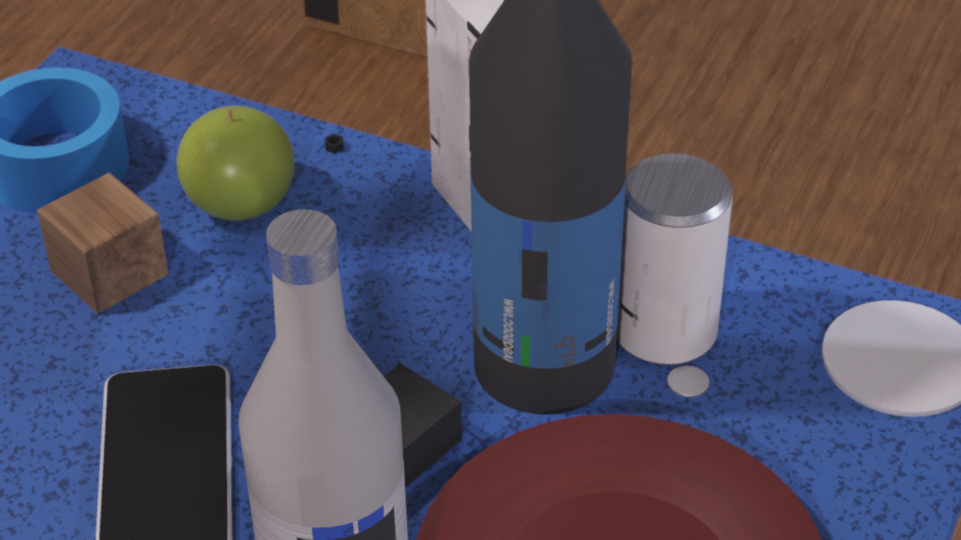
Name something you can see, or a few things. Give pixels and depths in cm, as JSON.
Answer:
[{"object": "bottle", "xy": [319, 406], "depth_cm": 83.2}, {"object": "nut", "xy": [334, 143], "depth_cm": 131.8}]

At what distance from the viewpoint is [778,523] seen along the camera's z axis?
1042mm

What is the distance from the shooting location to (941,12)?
2.841 metres

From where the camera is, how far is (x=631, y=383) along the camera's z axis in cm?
114.2

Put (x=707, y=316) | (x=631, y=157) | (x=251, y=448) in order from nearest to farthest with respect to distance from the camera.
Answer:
(x=251, y=448), (x=707, y=316), (x=631, y=157)

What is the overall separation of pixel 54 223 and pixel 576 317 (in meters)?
0.345

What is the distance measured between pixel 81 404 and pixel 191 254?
0.478 feet

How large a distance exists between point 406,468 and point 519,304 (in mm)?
116

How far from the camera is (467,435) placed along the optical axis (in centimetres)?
111.1

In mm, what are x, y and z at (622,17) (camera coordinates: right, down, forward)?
(217, -387, 2838)

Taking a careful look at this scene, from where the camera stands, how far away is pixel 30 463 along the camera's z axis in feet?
3.602

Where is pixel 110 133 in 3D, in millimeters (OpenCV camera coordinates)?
(-251, -93, 1259)

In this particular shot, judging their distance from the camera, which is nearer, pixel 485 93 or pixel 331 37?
pixel 485 93

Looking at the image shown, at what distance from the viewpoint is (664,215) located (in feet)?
3.517

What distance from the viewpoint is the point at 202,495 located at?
1068 mm

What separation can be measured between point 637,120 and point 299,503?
6.064 ft

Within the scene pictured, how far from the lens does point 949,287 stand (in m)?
2.389

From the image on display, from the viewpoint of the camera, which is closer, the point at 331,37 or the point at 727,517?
the point at 727,517
